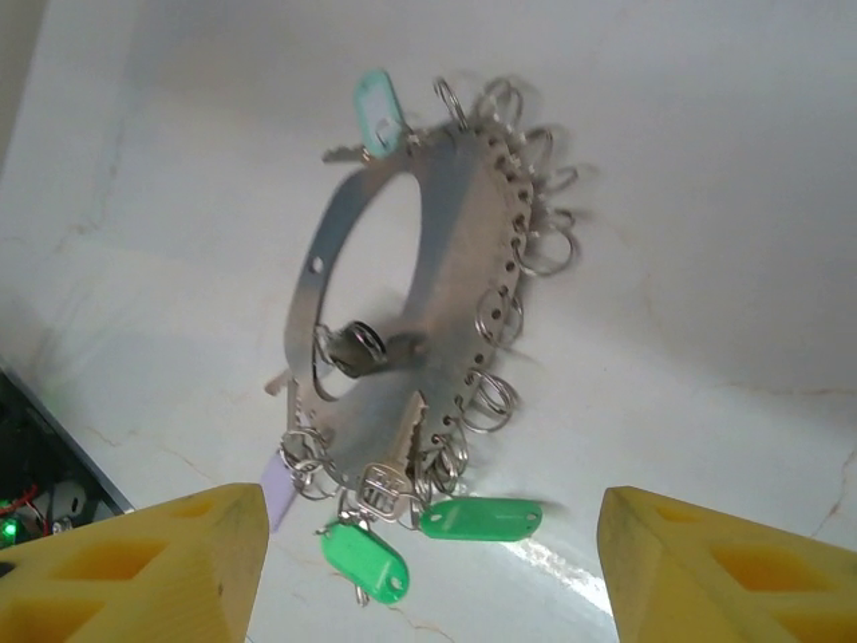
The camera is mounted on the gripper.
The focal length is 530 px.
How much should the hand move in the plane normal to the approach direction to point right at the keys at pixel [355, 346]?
The gripper should go 3.3 cm to the left and 4.1 cm down.

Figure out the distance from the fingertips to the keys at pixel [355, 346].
Something like 14.2 cm.

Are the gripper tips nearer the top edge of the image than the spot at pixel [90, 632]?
Yes.

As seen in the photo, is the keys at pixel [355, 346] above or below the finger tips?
In the photo, the keys at pixel [355, 346] is above the finger tips.

